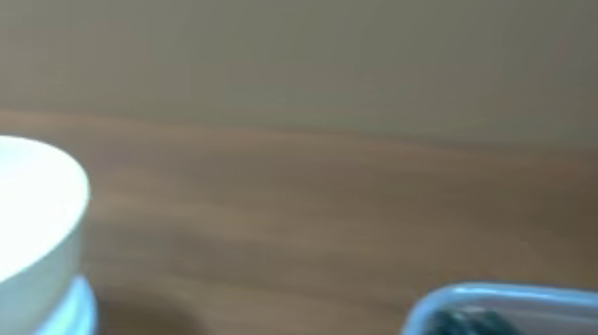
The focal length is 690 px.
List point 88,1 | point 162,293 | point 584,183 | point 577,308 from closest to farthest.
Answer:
1. point 577,308
2. point 162,293
3. point 584,183
4. point 88,1

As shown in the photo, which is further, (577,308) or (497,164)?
(497,164)

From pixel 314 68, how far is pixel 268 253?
203mm

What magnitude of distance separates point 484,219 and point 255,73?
24.1 centimetres

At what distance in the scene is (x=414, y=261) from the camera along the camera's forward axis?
480mm

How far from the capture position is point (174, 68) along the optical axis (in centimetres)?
64.4

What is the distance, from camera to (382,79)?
61.6cm

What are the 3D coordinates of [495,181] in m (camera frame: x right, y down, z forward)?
(0.155, 0.011, 0.575)

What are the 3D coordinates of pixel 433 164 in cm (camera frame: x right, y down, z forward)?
(11.2, -0.3, 59.9)

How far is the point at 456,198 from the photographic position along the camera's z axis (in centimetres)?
55.2

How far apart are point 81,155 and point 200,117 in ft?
0.401

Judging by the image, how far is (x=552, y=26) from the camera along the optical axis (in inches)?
22.51

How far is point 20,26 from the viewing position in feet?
2.136

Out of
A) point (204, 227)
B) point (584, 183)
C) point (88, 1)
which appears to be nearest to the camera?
point (204, 227)

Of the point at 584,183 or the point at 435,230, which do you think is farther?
the point at 584,183

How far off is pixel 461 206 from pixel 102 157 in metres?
0.307

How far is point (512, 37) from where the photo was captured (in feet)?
1.903

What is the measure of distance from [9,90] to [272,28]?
291 mm

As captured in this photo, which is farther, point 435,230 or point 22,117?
point 22,117

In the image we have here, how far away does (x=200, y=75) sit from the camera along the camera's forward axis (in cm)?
64.3

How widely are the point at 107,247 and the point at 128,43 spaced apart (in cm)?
23.4

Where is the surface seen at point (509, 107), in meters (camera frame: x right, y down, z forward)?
(0.177, -0.051, 0.609)

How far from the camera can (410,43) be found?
59.7 cm
